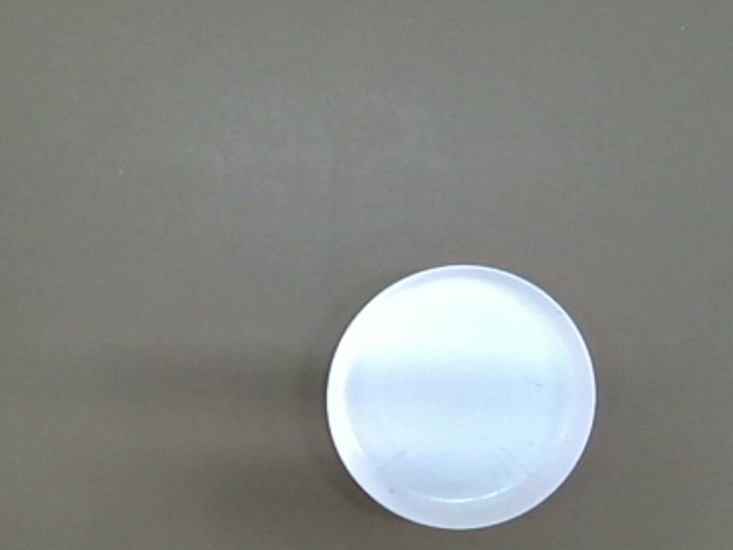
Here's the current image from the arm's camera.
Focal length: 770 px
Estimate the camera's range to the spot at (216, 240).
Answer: Somewhere near 536 millimeters.
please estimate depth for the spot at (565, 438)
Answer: Estimated at 540 millimeters.
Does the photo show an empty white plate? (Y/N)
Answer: Y
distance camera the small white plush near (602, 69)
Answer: This photo doesn't show any small white plush.
